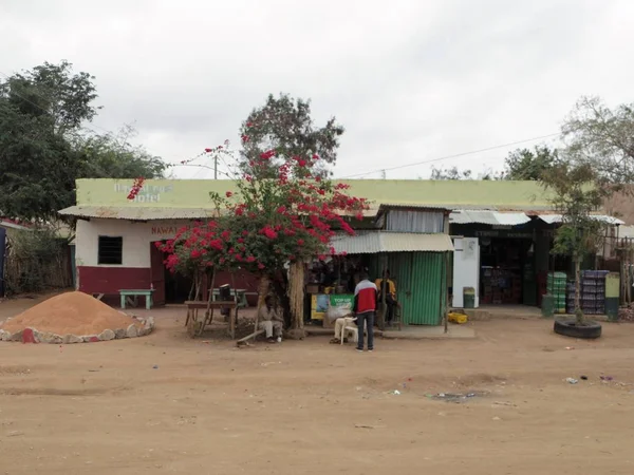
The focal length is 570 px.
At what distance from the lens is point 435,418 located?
678cm

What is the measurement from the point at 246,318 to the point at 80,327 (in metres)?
4.40

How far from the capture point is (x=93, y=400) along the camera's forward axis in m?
7.50

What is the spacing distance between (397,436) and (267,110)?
25.4 m

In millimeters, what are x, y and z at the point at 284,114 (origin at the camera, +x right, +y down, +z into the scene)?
(-1648, -6293, 29391)

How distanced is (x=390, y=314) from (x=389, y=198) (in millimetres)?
5691

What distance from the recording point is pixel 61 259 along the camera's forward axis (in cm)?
2284

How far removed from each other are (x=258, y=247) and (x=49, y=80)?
17.5 meters

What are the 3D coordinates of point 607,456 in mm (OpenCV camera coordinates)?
(2726, 2060, 5402)

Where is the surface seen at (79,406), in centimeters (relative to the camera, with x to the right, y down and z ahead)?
(-295, 211, 714)

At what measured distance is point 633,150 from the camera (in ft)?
54.1

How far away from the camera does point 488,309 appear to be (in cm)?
1709

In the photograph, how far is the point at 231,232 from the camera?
1168 cm

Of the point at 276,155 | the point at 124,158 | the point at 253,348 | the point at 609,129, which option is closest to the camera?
the point at 253,348

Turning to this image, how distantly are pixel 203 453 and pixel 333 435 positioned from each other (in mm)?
1429

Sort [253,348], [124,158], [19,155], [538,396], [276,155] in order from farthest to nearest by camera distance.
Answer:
[124,158]
[19,155]
[276,155]
[253,348]
[538,396]

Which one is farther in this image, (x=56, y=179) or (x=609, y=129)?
(x=56, y=179)

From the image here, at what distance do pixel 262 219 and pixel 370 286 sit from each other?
265cm

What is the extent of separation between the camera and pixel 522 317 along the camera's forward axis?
53.4ft

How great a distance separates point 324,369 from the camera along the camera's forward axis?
30.9 ft

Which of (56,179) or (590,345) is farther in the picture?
(56,179)

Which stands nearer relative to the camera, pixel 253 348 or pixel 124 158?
pixel 253 348

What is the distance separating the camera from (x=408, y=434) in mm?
6125
